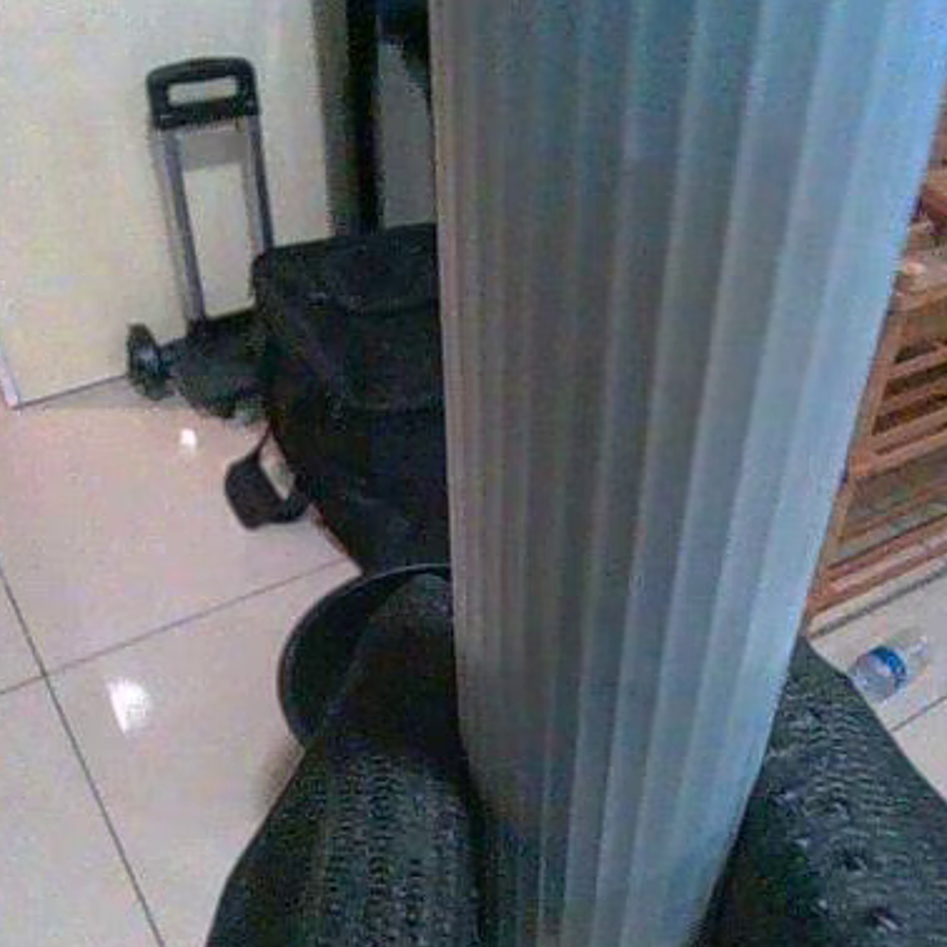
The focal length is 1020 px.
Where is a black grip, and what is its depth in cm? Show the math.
Position in the image: (239, 103)
Edge pixels: (148, 99), (254, 83)
Span in the image = sqrt((254 - 148)^2 + (99 - 83)^2) = 107 px
Real span: about 13.9 cm
Depth = focal length * real span / span in the image = 1020 * 13.9 / 107 = 132.5 cm
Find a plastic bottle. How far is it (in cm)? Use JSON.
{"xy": [895, 662], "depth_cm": 105.0}
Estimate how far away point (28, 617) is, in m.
1.121
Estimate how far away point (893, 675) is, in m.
1.046
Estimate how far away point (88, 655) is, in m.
1.081
